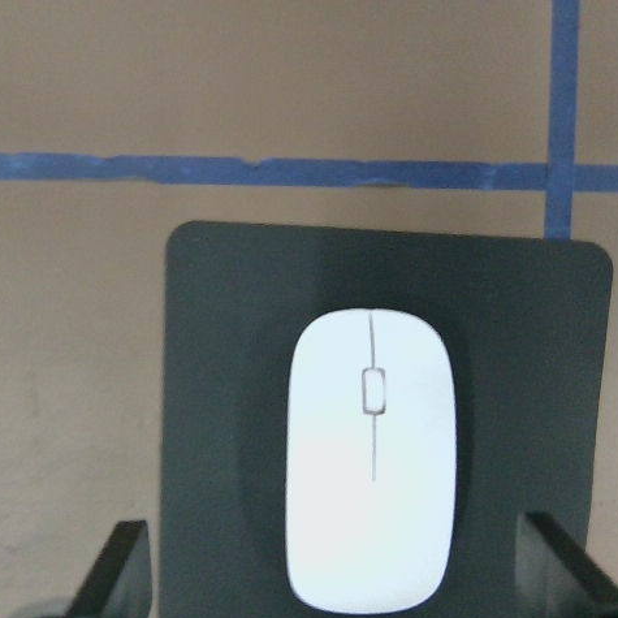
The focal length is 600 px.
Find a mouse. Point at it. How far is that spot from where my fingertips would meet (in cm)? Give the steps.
Where the fingertips would meet: at (330, 534), depth ≈ 16.0 cm
Mouse: at (370, 452), depth ≈ 19.9 cm
Ahead = object depth − fingertip depth = 19.9 − 16.0 = 3.9 cm
Right of the fingertips ≈ 1.6 cm
Down from the fingertips ≈ -1.2 cm
Distance = √(ahead² + right² + down²) = √(3.9² + 1.6² + (-1.2)²) = 4.4 cm
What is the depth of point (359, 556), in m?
0.206
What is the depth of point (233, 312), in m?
0.218
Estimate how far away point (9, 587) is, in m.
0.227
